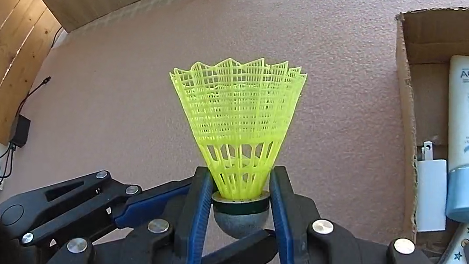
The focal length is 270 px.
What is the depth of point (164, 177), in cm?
27.3
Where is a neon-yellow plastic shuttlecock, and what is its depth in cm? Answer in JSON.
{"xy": [239, 108], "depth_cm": 10.8}
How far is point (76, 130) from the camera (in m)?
0.391
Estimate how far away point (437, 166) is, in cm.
13.8
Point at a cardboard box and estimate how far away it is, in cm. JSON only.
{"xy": [419, 50], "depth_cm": 19.5}
